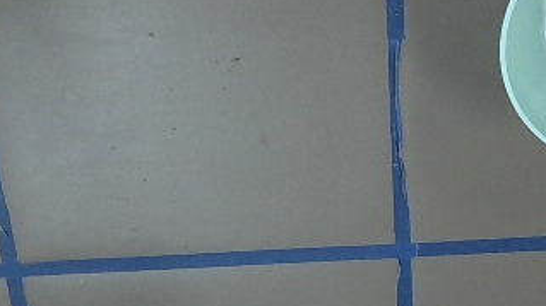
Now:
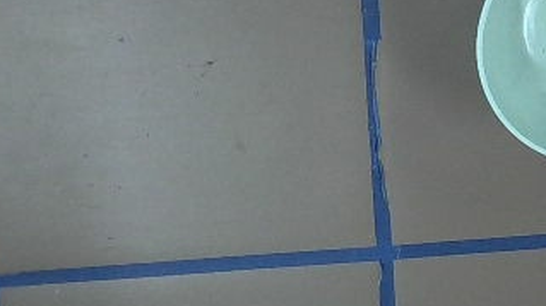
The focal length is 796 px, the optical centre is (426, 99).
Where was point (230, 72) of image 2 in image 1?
[256, 69]
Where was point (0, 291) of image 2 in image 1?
[26, 280]
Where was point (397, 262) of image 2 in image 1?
[416, 260]
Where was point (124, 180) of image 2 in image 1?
[149, 173]
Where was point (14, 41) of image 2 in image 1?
[47, 35]
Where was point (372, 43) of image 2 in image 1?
[396, 43]
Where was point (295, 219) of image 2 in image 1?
[316, 215]
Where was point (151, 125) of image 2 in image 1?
[178, 119]
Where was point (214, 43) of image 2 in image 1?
[242, 40]
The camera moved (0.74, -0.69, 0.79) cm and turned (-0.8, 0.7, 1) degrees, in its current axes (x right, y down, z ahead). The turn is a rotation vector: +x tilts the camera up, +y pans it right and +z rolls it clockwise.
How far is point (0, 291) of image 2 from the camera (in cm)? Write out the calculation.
Match in image 1: (26, 280)
Lens distortion: small
With the camera's turn undone = (26, 280) rotated by (0.8, -0.7, -1) degrees = (18, 276)
Disparity in x = 18 - 0 = 18 px
Pixels from centre = 18 - 426 = -408 px
Depth = (focal length × move right - pixels from centre × move ahead) / disparity = (796 × 0.74 - (-408) × 0.79) / 18 = (589.04 - (-322.32)) / 18 = 911.36 / 18 = 50.6 cm
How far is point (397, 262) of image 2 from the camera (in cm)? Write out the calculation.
Match in image 1: (416, 260)
Lens distortion: small
With the camera's turn undone = (416, 260) rotated by (0.8, -0.7, -1) degrees = (409, 249)
Disparity in y = 249 - 262 = -13 px
Pixels from centre = 249 - 99 = 150 px
Depth = (focal length × move down - pixels from centre × move ahead) / disparity = (796 × (-0.69) - 150 × 0.79) / (-13) = (-549.24 - 118.5) / (-13) = -667.74 / (-13) = 51.4 cm
